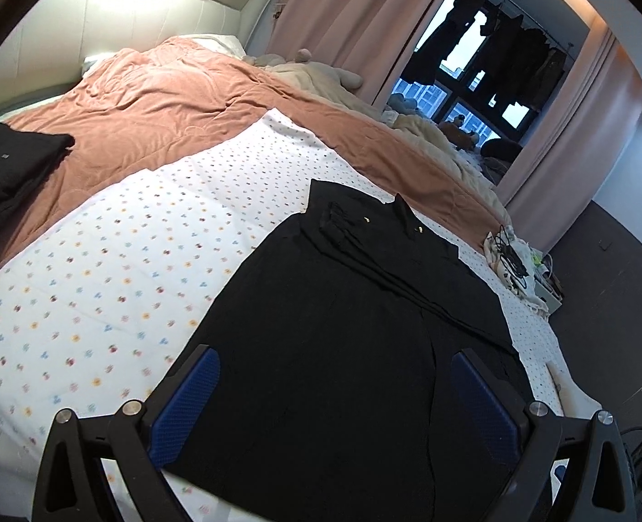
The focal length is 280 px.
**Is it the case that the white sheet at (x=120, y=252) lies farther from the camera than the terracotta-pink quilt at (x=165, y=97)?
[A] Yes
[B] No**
B

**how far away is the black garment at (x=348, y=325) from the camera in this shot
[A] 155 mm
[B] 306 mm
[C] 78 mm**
B

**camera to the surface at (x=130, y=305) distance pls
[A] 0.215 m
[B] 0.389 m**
A

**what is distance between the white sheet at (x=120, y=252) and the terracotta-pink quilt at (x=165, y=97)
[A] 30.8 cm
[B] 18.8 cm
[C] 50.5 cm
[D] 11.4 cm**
C

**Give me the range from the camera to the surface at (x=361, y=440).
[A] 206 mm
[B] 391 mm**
A

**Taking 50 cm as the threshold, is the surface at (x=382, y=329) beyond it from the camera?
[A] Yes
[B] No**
B

